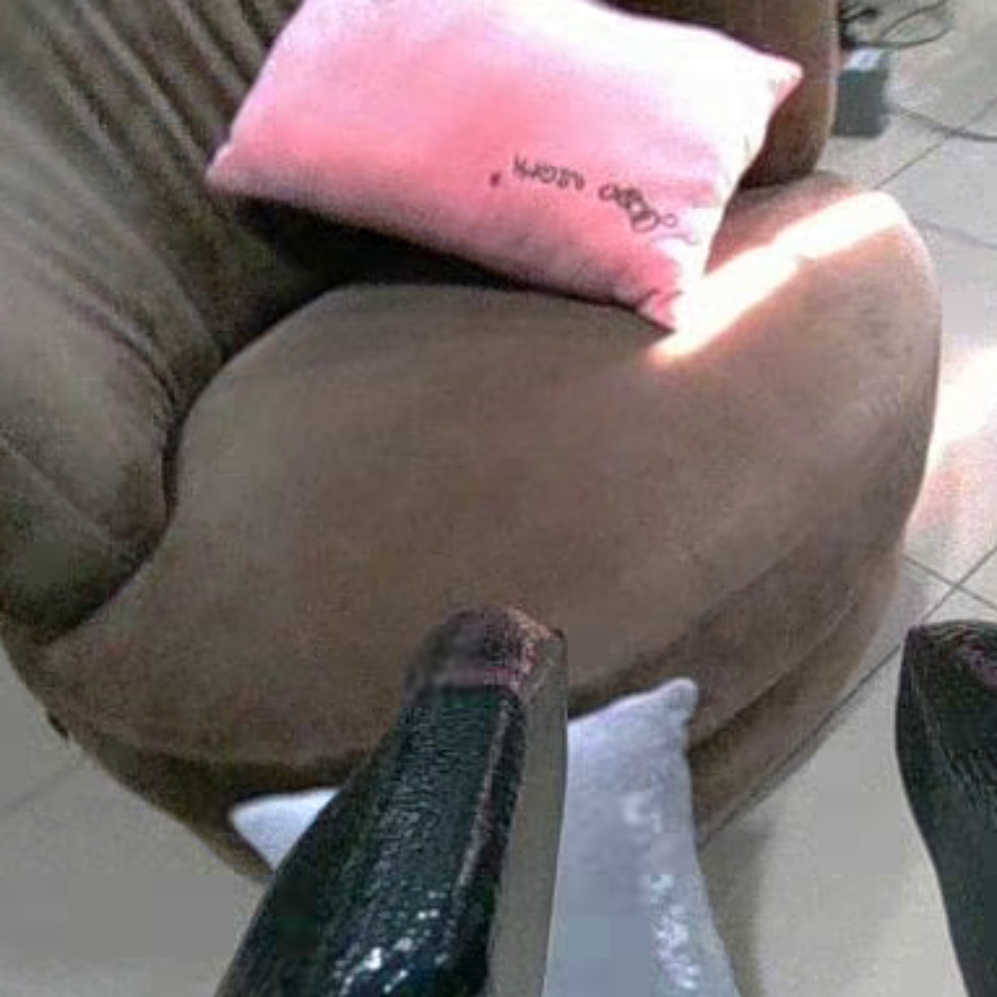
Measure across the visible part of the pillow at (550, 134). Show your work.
Actual size ≈ 35.4 cm
Endpoints: (273, 49), (733, 191)
Size in the image = √((733 − 273)² + (191 − 49)²) = 481 px
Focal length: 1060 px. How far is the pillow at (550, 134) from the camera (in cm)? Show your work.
Distance = focal length × actual size ÷ size in the image = 1060 × 35.4 ÷ 481 = 78.0 cm
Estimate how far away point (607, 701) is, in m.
0.629
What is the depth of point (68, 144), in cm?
74.6
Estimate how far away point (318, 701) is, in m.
0.610
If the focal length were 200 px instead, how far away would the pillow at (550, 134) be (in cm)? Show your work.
Distance = focal length × actual size ÷ size in the image = 200 × 35.4 ÷ 481 = 14.7 cm
